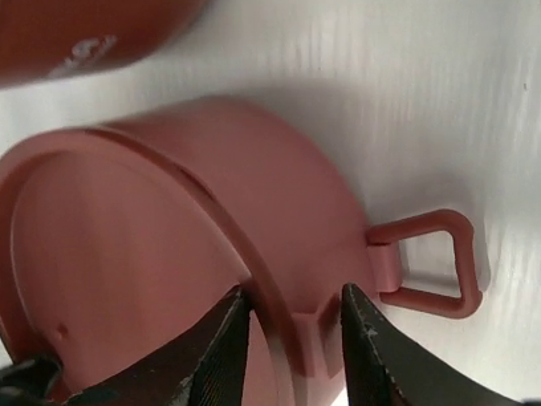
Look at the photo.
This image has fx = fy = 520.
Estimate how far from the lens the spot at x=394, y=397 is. 7.3 centimetres
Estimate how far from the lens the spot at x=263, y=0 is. 18.7 centimetres
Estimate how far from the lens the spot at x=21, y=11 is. 13.1 centimetres
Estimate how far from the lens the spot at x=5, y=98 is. 28.8 centimetres
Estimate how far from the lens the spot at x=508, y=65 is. 14.9 centimetres
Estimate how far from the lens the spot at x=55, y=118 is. 27.0 centimetres
